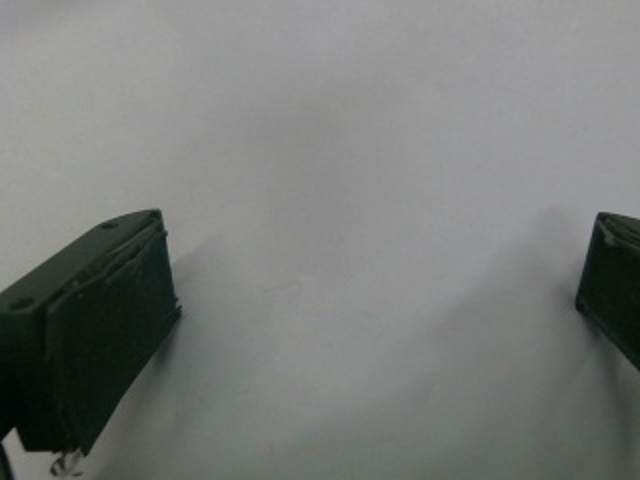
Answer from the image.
<question>Which is the more faraway one, point (273,101) or point (265,341)?</question>
<answer>point (273,101)</answer>
<question>Please tell me the depth of point (275,447) as seen from the camera.</question>
<answer>about 8.8 centimeters</answer>
<question>Report the depth value at point (417,321).</question>
<answer>about 9.7 centimeters</answer>
